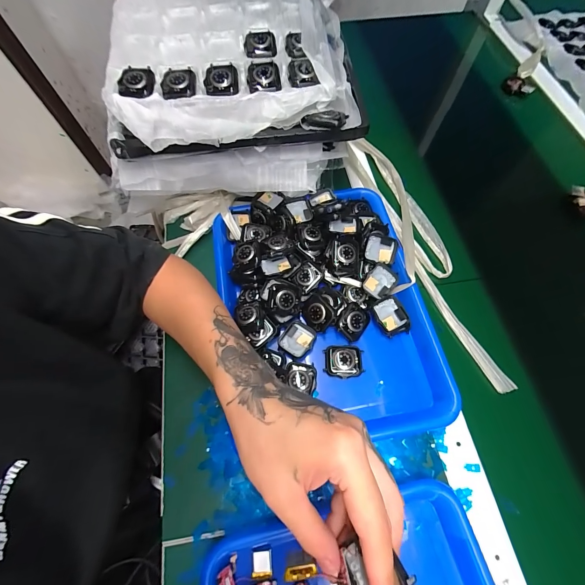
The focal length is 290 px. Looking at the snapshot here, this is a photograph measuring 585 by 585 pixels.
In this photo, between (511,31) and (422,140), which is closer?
(511,31)

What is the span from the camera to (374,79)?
32.47 inches

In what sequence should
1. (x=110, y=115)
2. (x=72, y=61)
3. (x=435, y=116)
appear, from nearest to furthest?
(x=110, y=115), (x=435, y=116), (x=72, y=61)

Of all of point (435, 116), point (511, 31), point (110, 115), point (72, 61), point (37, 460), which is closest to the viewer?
point (37, 460)

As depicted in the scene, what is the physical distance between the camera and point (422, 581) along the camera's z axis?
0.285 meters

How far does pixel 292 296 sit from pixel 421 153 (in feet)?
3.248

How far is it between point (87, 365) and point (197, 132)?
0.272 meters

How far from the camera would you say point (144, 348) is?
2.856ft

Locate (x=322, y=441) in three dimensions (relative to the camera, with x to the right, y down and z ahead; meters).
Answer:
(0.017, 0.086, 0.169)

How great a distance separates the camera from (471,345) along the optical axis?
0.370 metres

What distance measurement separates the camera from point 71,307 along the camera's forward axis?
261 millimetres

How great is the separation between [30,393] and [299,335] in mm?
260

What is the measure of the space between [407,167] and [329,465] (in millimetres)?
1200

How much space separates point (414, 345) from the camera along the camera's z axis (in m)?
0.362

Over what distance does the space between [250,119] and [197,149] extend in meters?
0.073

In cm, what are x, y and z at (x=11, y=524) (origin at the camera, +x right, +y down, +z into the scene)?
(-20.1, 16.6, 21.0)

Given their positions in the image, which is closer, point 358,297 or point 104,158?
point 358,297

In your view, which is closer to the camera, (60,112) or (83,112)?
(60,112)

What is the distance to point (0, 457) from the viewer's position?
210 millimetres

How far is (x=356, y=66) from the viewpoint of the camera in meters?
0.802

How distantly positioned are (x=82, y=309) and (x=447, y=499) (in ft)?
1.268

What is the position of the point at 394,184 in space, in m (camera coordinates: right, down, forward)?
(0.166, -0.176, 0.476)

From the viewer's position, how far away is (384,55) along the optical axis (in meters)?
0.776
